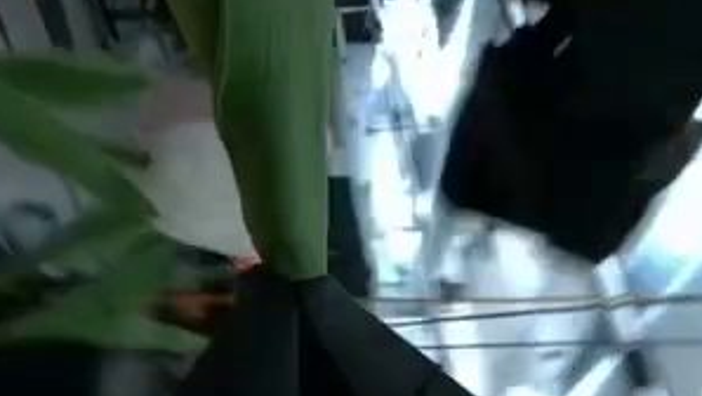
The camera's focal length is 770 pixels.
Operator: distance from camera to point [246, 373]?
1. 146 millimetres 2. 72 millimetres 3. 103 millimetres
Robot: 2.
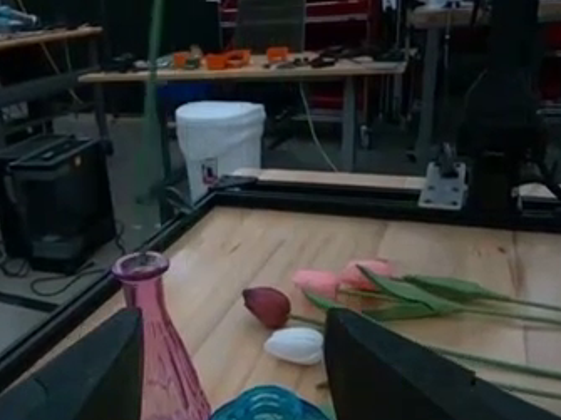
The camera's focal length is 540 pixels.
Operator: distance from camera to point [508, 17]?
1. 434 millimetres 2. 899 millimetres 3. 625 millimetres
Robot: 3.
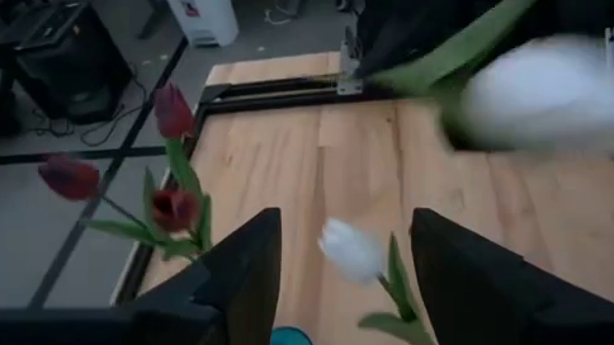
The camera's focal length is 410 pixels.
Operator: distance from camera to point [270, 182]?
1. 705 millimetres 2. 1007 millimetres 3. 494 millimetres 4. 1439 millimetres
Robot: 1.
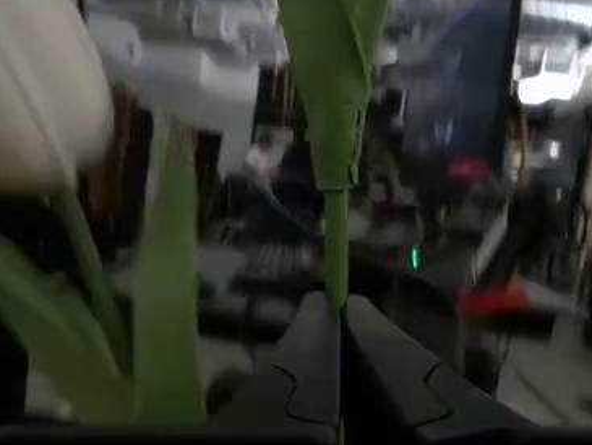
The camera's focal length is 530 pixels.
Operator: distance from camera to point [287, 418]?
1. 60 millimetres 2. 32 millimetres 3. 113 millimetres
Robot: 1.
